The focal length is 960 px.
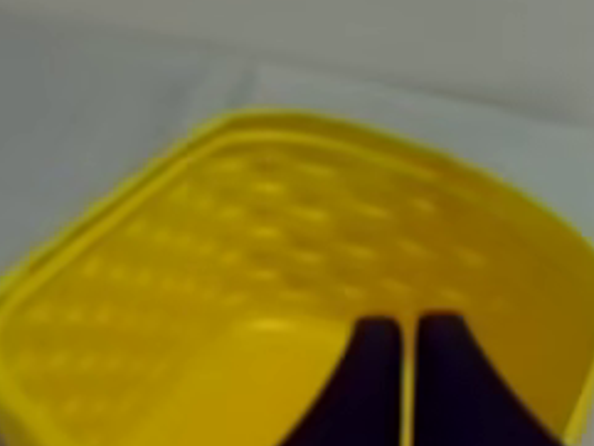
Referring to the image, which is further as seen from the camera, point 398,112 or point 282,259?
point 398,112

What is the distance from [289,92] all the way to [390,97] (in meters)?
0.076

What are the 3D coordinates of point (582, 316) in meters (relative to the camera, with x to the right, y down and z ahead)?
(0.116, 0.039, 0.377)

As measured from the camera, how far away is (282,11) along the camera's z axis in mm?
682

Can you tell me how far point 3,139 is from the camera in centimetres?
57.4

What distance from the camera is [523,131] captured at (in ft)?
2.226

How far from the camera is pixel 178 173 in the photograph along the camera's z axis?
398 mm

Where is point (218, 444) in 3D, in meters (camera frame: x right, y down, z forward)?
(-0.035, 0.098, 0.413)

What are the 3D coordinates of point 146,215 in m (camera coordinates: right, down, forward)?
(-0.062, -0.003, 0.390)

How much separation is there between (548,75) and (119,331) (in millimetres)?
422

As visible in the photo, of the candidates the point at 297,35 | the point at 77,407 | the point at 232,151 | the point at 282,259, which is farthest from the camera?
the point at 297,35

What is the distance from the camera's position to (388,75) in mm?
700

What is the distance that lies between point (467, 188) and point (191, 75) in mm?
304

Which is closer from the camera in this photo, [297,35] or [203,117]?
[203,117]

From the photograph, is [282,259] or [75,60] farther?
[75,60]

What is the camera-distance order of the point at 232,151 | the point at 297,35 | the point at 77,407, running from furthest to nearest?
the point at 297,35
the point at 232,151
the point at 77,407

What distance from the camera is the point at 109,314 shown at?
0.380m

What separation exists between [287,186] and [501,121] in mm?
291

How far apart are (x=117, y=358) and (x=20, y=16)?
1.312 feet

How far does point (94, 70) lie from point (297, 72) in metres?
0.148

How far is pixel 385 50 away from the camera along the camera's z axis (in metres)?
0.690

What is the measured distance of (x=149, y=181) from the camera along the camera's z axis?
1.260 feet

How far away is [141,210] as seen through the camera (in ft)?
1.265
